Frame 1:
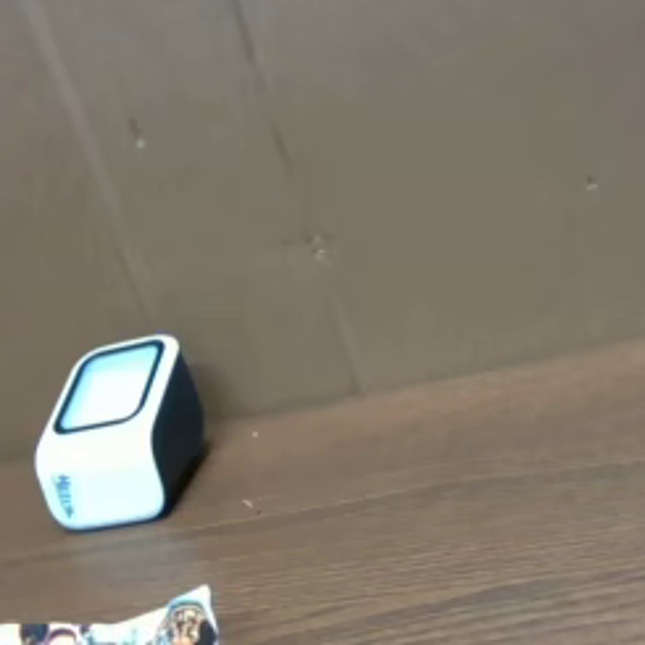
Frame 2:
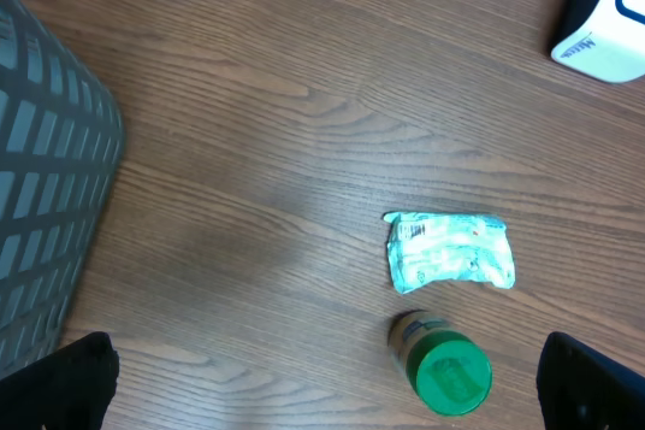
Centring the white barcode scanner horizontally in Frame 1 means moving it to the right.
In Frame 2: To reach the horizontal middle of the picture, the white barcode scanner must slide left.
